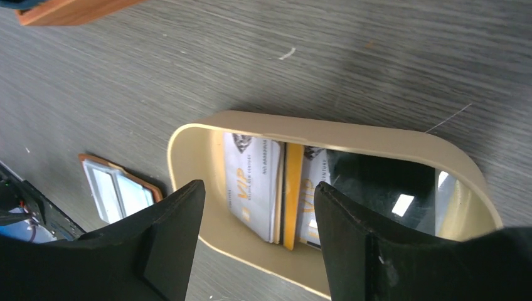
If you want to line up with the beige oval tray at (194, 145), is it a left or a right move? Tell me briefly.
Left, no doubt.
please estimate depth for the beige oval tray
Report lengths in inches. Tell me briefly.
7.9 inches from the camera.
